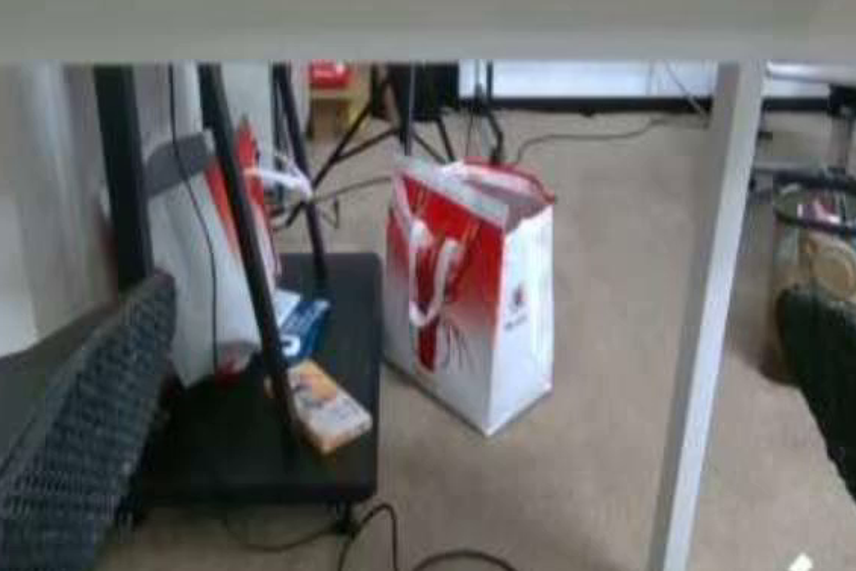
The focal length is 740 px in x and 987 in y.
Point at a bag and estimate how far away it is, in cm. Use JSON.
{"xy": [467, 247], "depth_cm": 125.8}
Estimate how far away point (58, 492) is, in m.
0.082
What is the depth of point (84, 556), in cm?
9.0
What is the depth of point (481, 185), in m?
1.359
